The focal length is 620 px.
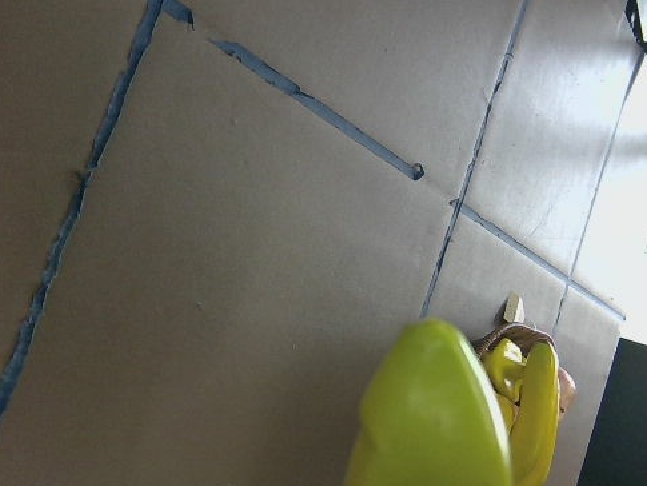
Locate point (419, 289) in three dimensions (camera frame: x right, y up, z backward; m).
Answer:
(0.097, -0.047, -0.626)

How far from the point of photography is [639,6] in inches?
42.77

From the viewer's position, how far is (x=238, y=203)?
42.7 centimetres

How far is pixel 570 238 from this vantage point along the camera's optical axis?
3.032 ft

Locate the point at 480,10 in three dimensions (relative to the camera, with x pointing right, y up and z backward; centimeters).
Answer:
(15.6, 23.1, -60.2)

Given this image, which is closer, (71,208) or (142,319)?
(71,208)

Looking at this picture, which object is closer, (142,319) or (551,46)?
(142,319)

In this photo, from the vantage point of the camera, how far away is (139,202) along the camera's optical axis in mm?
371

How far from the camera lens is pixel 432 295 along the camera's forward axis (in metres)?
0.650

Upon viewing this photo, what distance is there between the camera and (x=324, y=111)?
46.9 cm

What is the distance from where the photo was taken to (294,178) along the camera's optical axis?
461 millimetres

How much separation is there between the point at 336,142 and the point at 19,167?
239 mm

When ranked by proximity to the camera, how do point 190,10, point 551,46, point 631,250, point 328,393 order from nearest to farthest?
1. point 190,10
2. point 328,393
3. point 551,46
4. point 631,250

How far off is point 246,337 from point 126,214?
0.456ft

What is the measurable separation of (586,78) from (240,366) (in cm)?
65.5

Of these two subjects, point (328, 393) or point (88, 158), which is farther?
point (328, 393)

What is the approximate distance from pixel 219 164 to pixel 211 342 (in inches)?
4.84

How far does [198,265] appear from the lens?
413 millimetres

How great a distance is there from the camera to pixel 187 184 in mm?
393

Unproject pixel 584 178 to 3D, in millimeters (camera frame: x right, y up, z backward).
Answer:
(395, 98, -917)

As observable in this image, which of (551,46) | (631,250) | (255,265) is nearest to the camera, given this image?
(255,265)

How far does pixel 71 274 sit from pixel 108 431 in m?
0.106

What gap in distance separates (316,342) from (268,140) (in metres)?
0.180
